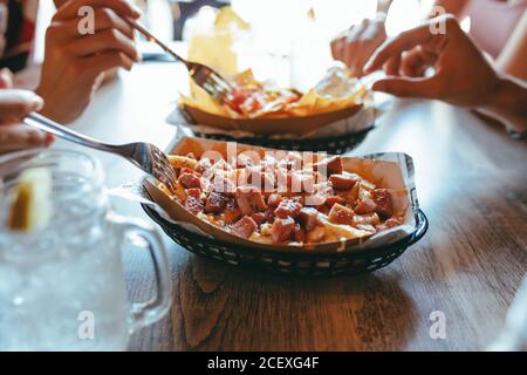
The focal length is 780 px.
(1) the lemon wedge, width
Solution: approximately 2.3 centimeters
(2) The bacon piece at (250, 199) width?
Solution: approximately 2.3 centimeters
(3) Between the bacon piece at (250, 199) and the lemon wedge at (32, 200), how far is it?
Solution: approximately 22.2 centimeters
